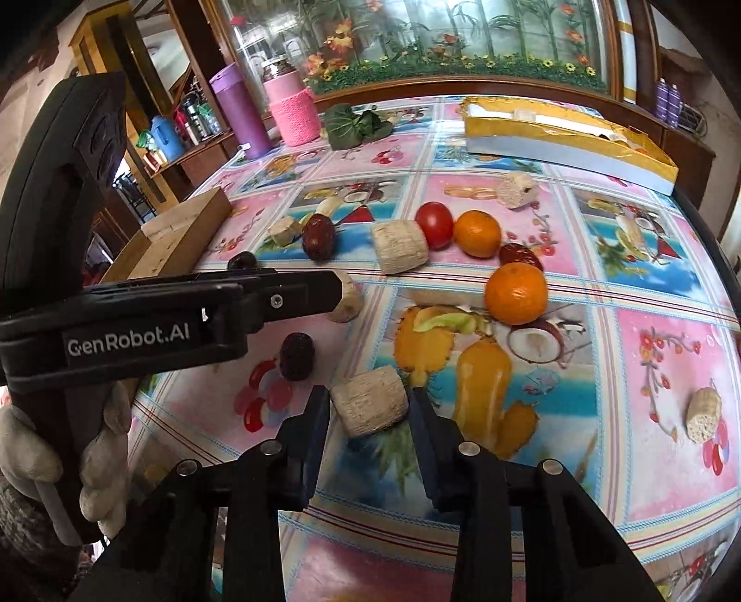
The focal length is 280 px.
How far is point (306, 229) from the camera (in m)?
0.206
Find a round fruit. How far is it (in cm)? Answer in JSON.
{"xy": [515, 295], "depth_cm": 12.6}
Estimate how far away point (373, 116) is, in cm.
37.0
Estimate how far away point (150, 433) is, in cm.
15.4
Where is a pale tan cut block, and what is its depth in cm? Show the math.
Location: (371, 402)
Edges: (337, 413), (404, 389)
Span in the image = √((404 − 337)² + (413 − 389)²) = 71 px
Actual span ≈ 3.1 cm
Depth = focal length × actual span ÷ span in the image = 280 × 3.1 ÷ 71 = 12.2 cm
